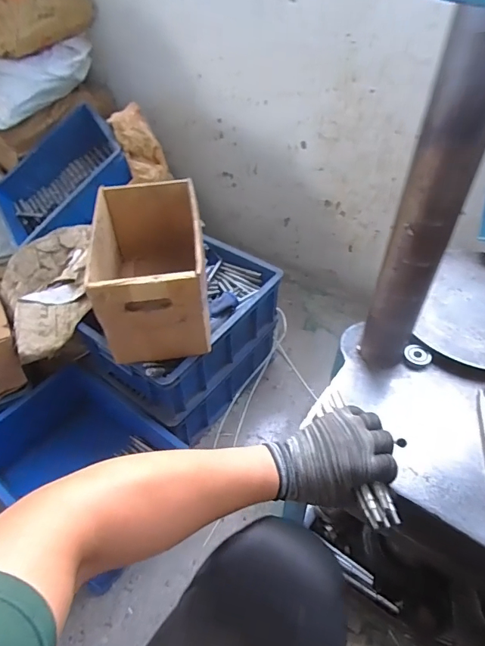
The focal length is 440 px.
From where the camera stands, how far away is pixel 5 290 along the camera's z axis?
1041 mm

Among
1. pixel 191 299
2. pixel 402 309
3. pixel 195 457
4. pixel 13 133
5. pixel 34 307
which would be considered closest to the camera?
pixel 195 457

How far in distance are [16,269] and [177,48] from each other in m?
0.71

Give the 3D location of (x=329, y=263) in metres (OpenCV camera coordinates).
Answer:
(0.260, -0.176, 1.335)

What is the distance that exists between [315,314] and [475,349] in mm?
708

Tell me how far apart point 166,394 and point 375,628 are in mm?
568

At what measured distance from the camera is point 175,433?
95.0 centimetres

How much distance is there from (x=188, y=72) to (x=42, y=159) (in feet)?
1.68

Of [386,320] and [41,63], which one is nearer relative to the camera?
[386,320]

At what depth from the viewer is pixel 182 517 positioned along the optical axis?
391mm

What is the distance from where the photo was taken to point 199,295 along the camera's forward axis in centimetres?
75.0

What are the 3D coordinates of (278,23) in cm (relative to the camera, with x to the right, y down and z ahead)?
(8.0, -67.7, 103.1)

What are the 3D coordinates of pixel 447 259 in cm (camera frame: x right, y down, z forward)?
(34.5, -10.5, 75.2)

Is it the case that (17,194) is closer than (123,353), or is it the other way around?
(123,353)

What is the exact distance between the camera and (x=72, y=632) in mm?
775

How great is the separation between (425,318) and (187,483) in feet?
1.44

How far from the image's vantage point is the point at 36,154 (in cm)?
134.7

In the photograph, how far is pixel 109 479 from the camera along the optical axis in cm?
37.5

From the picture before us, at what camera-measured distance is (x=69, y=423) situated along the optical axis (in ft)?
3.29

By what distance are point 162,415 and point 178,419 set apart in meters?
0.03

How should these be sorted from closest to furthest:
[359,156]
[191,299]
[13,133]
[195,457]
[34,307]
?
[195,457]
[191,299]
[34,307]
[359,156]
[13,133]

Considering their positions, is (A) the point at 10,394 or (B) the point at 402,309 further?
(A) the point at 10,394

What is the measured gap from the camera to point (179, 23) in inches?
45.43
